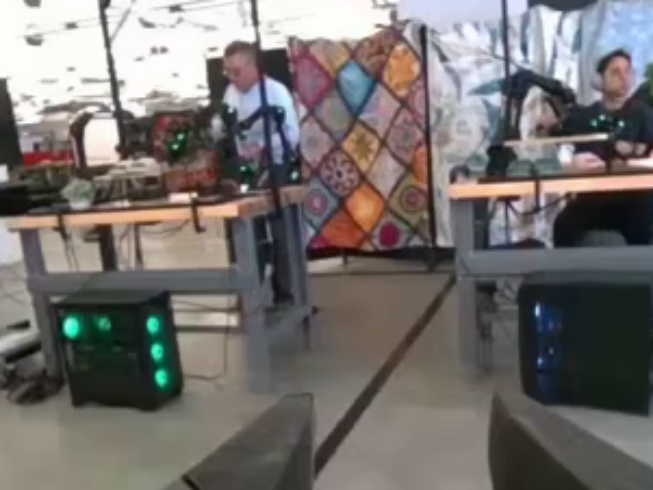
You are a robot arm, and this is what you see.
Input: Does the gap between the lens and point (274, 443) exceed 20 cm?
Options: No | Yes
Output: No
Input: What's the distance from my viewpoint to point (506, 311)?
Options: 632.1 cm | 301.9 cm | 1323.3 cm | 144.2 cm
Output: 301.9 cm
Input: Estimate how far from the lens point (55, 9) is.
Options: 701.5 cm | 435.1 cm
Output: 435.1 cm
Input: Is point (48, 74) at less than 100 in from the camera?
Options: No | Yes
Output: No
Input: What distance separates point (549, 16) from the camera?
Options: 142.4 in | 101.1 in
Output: 142.4 in
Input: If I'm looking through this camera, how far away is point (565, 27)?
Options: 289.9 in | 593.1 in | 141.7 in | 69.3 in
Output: 141.7 in
